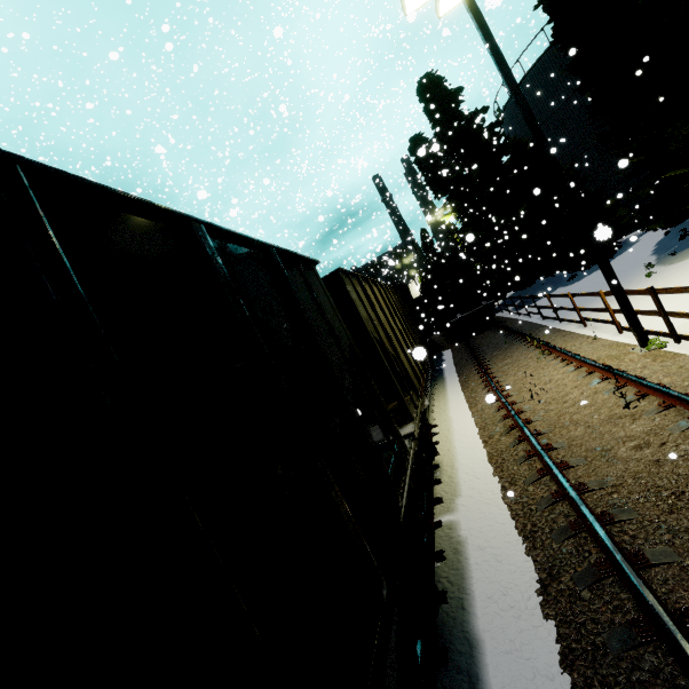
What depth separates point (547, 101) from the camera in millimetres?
23308

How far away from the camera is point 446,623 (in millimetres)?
3810

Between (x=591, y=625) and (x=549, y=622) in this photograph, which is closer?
(x=591, y=625)

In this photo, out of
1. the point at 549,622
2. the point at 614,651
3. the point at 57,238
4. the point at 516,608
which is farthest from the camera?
the point at 516,608

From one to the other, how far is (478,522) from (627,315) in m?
6.43

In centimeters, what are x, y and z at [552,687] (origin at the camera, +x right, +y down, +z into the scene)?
(166, 274, 291)

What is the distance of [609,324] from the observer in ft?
38.3

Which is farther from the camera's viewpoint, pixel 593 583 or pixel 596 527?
pixel 596 527

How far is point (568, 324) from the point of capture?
14.6 metres

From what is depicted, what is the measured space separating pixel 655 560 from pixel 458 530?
2306 millimetres

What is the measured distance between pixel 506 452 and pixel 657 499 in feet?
9.24

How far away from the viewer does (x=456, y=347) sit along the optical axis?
895 inches

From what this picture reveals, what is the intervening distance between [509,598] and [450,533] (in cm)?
138

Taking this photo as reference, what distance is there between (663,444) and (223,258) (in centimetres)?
597

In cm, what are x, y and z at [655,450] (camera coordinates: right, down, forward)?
(414, 141, 492)

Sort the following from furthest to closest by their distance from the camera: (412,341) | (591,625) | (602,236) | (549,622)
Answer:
(412,341) → (602,236) → (549,622) → (591,625)

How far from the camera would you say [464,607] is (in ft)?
12.8

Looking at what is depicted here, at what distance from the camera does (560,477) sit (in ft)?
16.2

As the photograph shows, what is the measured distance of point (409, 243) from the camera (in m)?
69.1

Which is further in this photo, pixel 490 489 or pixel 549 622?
pixel 490 489

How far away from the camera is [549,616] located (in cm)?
350

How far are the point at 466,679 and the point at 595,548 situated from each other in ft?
6.18

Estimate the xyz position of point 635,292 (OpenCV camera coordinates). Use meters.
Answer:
(6.91, -1.23, 8.80)
